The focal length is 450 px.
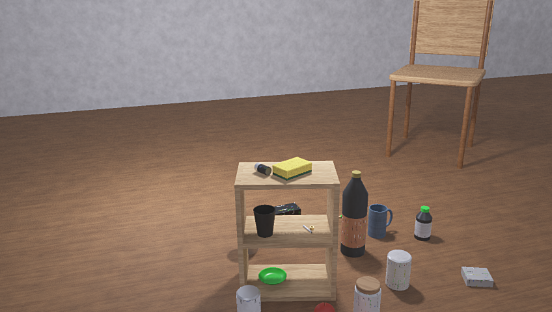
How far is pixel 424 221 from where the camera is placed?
167.6cm

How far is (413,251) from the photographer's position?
1.642 metres

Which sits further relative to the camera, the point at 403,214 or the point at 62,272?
the point at 403,214

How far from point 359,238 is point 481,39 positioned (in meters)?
1.527

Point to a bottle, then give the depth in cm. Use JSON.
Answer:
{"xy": [423, 224], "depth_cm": 168.1}

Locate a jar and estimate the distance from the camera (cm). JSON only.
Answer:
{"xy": [367, 295], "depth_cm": 123.2}

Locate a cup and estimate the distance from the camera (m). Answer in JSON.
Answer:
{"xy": [264, 220], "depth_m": 1.324}

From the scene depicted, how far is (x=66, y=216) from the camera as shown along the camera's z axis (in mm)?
1943

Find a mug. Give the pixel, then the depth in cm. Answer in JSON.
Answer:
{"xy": [378, 220], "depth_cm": 170.0}

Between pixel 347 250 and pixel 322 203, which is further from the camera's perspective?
pixel 322 203

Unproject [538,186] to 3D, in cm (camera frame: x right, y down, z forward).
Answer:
(123.7, 14.6, 214.0)

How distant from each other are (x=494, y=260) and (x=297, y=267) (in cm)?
69.1

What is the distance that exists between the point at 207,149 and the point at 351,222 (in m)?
1.354

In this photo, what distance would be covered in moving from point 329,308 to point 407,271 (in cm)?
29.8

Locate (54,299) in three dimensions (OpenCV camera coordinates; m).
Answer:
(-0.693, 0.451, 1.417)

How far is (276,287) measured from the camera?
4.700ft

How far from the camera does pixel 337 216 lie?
4.230 feet

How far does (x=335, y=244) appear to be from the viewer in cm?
132.2

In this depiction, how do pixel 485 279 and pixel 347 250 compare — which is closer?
pixel 485 279

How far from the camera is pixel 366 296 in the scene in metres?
1.231

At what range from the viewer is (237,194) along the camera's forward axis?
4.155ft
